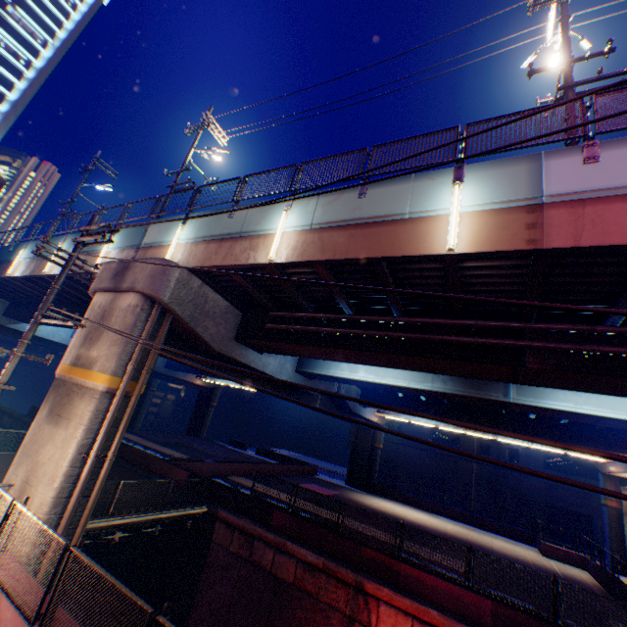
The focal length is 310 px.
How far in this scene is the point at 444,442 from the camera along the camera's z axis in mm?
42031

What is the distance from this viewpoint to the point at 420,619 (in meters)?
11.0

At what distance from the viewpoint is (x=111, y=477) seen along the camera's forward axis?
1661 cm

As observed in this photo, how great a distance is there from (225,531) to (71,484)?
9074 mm

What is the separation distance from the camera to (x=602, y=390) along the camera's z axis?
8805 mm

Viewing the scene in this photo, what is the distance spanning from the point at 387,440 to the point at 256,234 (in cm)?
4176

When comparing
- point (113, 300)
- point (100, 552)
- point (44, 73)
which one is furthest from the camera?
point (44, 73)

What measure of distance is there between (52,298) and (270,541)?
1316 centimetres

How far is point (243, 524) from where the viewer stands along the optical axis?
15008 mm

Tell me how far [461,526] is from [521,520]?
14447mm

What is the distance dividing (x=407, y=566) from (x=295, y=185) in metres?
14.5

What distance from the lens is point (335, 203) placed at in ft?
30.4

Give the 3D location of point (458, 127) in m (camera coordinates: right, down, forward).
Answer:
(3.79, -4.87, 8.23)

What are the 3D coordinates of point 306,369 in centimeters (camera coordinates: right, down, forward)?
(-41, 318, 1770)

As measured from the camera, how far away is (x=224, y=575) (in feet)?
48.0

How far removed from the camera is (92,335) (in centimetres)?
1091

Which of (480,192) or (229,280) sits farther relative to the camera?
(229,280)

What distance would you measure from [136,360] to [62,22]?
185 feet

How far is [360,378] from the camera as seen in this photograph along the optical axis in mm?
16109

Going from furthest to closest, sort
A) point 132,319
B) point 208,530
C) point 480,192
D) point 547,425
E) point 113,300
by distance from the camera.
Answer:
point 547,425 → point 208,530 → point 113,300 → point 132,319 → point 480,192

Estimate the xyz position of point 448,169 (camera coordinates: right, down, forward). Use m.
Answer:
(3.42, -3.65, 7.96)

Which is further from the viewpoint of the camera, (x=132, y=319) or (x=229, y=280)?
(x=229, y=280)

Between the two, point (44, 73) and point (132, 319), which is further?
point (44, 73)
